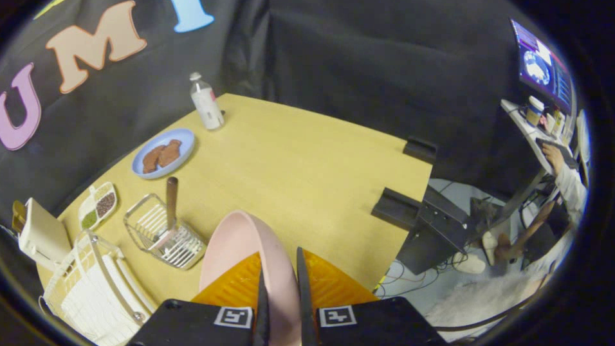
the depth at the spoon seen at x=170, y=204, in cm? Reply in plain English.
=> Relative to the camera, the spoon seen at x=170, y=204 sits at a depth of 20.2 cm.
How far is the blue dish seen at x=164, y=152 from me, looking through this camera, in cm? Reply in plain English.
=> The distance from the camera to the blue dish seen at x=164, y=152 is 50.1 cm.
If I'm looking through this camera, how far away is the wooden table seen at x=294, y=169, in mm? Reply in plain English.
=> The camera sees the wooden table seen at x=294, y=169 at a depth of 435 mm.
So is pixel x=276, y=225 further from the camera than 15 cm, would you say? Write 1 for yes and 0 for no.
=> 1
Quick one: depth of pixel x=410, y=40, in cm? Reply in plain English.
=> The distance from the camera to pixel x=410, y=40 is 63.8 cm.
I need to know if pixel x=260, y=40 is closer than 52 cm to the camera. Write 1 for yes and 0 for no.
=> 0
